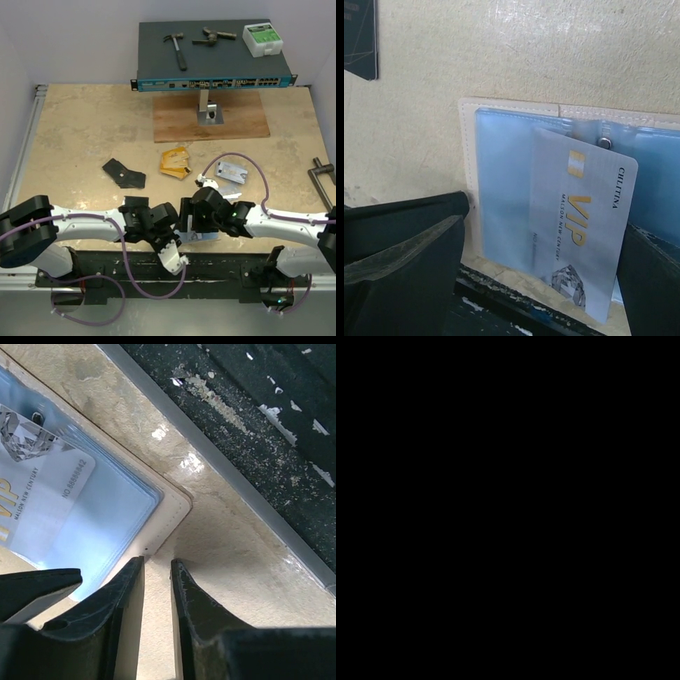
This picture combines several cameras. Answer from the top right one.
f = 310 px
point <393, 196> farther than the silvery credit card at <583, 224> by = 97 mm
point <638, 159> farther than point <385, 291> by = 57 mm
point <450, 318> farther than point <564, 276> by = 89 mm
point <436, 147> farther than point <578, 217> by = 58 mm
